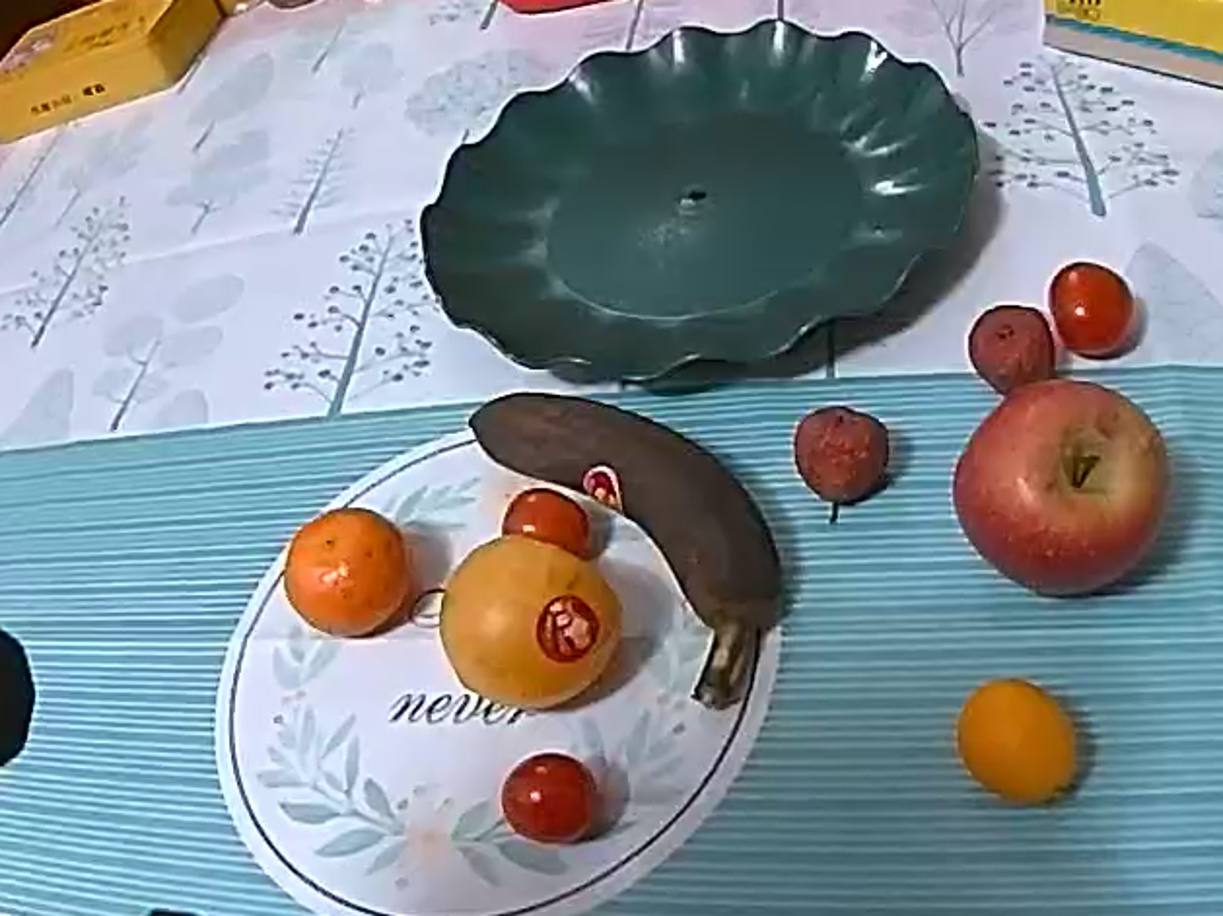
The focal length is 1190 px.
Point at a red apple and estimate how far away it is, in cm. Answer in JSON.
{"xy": [1066, 465], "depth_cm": 32.9}
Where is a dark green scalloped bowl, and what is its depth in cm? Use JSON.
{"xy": [710, 193], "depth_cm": 50.3}
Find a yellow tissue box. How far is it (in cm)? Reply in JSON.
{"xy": [127, 45], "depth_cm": 68.7}
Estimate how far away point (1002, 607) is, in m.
0.368
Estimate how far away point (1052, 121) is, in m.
0.503
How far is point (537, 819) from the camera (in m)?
0.339
